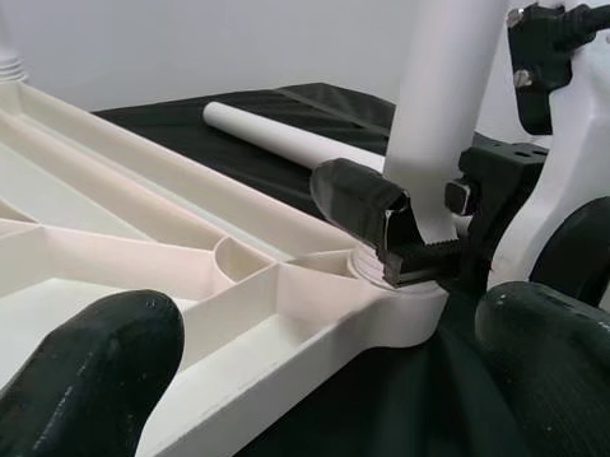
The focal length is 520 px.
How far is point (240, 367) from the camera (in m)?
0.21
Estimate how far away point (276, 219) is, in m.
0.28
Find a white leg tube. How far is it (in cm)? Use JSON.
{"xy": [461, 8], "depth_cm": 16.6}
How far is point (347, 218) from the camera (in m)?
0.20
